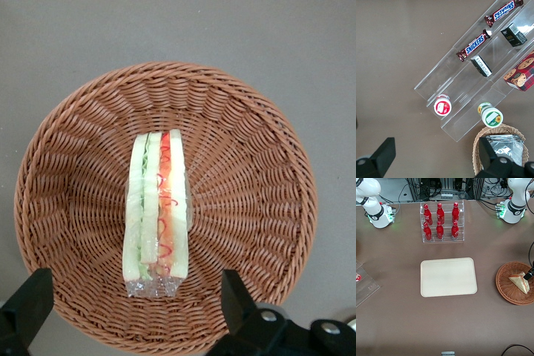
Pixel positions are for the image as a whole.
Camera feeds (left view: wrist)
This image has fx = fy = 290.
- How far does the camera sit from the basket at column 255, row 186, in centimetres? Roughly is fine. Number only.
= 32
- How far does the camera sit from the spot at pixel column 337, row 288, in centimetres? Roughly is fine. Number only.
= 36
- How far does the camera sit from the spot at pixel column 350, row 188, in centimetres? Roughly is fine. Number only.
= 34
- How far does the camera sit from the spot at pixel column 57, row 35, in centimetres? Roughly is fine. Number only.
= 30
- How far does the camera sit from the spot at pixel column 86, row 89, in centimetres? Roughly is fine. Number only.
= 26
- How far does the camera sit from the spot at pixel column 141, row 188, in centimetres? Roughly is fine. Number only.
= 24
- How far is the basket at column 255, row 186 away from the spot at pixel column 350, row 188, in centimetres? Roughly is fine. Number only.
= 12
